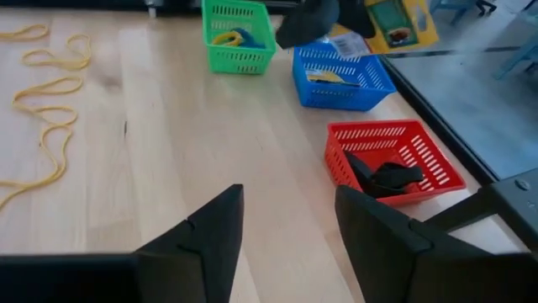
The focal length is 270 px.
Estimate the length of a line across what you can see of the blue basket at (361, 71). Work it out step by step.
Real span: about 15.8 cm
Opposite edges: (293, 72), (390, 80)
Span in the image = sqrt((390 - 293)^2 + (80 - 72)^2) = 97 px
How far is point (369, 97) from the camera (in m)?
0.434
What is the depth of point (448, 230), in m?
0.241
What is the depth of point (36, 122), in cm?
32.3
